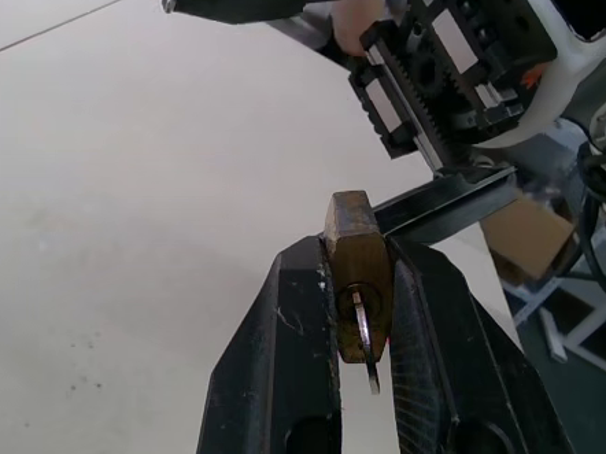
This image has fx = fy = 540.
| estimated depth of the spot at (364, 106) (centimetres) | 18 |
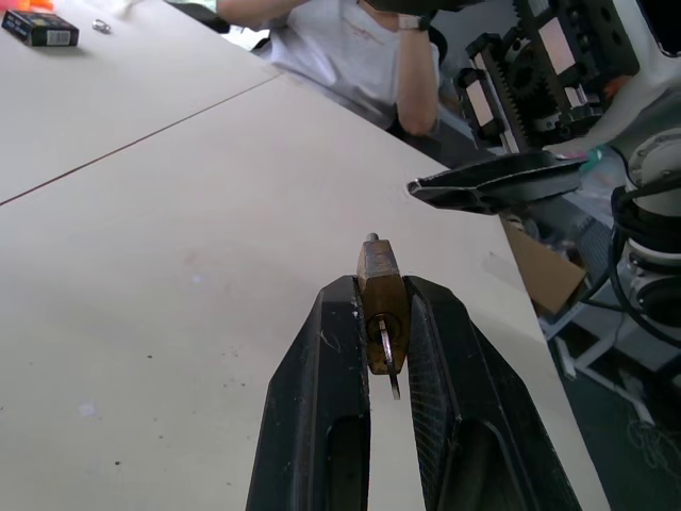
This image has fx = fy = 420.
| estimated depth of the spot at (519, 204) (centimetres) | 13 |
